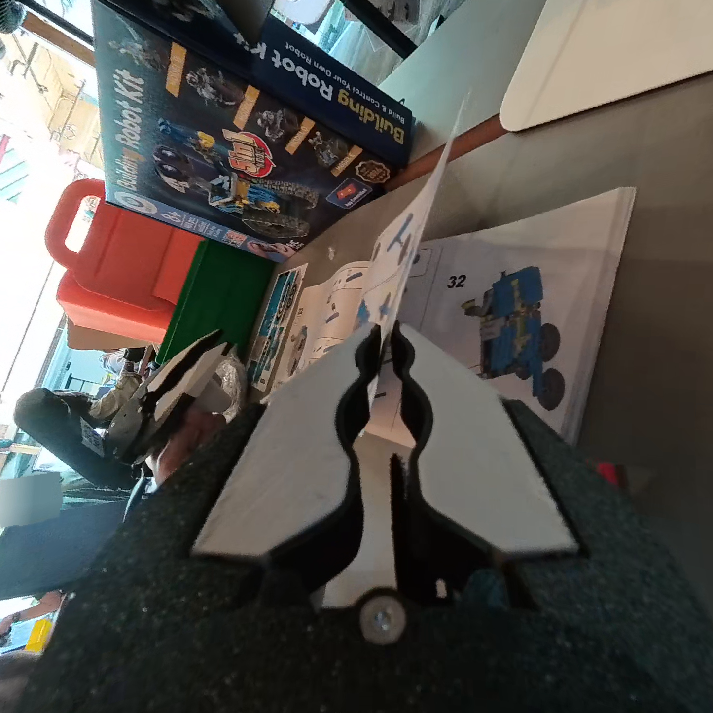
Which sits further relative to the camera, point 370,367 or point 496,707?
point 370,367

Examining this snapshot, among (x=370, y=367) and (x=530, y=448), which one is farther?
(x=370, y=367)

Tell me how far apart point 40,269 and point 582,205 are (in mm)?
6529

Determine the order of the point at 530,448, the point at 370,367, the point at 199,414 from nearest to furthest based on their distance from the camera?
the point at 530,448
the point at 370,367
the point at 199,414

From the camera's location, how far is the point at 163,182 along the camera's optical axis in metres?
0.442

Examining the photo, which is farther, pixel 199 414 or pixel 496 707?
pixel 199 414

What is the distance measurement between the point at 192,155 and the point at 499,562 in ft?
1.389

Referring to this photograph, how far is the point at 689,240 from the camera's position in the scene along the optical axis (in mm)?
127

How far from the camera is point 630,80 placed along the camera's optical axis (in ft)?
0.544

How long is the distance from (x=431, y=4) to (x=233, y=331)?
2.860m

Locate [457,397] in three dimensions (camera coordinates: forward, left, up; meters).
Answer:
(0.094, -0.025, -0.010)

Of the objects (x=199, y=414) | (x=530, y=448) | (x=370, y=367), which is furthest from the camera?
(x=199, y=414)

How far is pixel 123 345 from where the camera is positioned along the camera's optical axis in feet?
4.533

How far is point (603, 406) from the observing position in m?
0.133

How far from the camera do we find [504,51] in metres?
0.269

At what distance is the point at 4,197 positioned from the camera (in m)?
5.160

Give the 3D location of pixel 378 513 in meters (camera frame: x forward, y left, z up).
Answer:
(0.222, -0.014, -0.090)

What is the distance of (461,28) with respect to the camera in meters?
0.340

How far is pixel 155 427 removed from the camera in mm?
398

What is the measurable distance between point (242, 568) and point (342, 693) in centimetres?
2.5

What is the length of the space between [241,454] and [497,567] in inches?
2.06

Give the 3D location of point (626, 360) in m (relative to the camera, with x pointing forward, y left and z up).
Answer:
(0.132, -0.095, -0.002)

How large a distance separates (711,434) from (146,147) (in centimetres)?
45.6
